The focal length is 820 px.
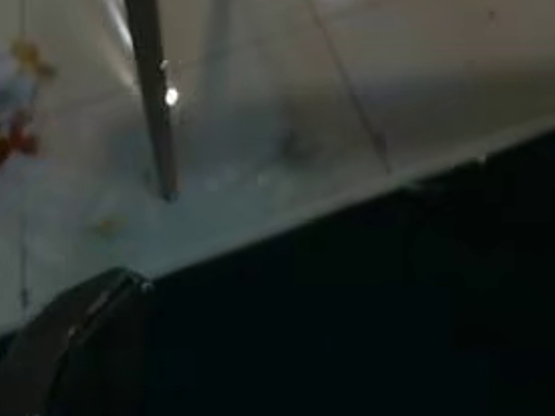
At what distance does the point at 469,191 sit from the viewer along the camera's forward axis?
103.9 cm

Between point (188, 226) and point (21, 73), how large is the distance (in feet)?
1.437

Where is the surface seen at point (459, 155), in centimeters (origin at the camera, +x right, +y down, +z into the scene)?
(24.2, -7.0, 108.2)

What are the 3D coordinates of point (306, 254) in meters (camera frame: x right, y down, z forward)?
(0.038, 0.058, 1.042)

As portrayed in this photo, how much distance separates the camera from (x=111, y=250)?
3.717ft

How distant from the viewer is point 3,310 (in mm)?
1119

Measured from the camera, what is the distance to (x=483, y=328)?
914mm

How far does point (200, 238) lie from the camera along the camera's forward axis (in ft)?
3.625

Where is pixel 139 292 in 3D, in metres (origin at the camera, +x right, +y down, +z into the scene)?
(-0.017, 0.011, 0.107)

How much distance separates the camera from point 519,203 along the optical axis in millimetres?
1008

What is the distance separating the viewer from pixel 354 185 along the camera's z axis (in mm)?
1097

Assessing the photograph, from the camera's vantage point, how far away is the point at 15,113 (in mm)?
1313

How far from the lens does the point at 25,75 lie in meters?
1.354

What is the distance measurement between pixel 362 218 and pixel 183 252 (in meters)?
0.239

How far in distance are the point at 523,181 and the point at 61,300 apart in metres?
0.986
